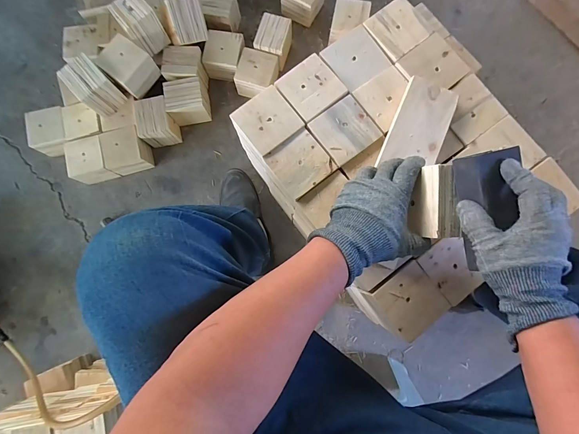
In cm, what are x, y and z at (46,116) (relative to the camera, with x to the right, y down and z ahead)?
(-64.5, -26.7, 80.5)

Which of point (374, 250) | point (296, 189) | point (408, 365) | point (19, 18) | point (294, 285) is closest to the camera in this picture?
point (294, 285)

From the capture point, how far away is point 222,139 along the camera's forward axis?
2.727 feet

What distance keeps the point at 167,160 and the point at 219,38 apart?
346mm

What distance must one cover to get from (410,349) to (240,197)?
0.564m

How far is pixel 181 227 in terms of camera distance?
0.315 meters

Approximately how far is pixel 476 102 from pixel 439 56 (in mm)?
100

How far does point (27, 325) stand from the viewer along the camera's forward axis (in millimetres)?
794

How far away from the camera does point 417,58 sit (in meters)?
0.520

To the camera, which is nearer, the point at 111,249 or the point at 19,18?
the point at 111,249

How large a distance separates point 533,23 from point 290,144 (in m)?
0.881

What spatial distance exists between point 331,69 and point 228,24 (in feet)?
1.478

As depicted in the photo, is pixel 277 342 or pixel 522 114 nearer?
pixel 277 342

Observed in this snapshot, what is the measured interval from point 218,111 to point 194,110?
0.088 metres

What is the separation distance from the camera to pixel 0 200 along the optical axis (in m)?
0.887

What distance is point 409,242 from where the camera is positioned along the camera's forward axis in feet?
1.242

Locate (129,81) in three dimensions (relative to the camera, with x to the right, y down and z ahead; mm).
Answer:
(-384, -324, 725)

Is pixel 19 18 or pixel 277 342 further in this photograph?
pixel 19 18

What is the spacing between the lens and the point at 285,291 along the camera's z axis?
295mm

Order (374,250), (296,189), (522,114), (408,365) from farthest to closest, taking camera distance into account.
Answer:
(522,114), (408,365), (296,189), (374,250)

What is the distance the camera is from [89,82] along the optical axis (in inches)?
27.71

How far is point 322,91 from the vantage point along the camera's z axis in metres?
0.515

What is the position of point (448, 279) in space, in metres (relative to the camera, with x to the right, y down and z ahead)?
(0.249, 0.098, 0.475)
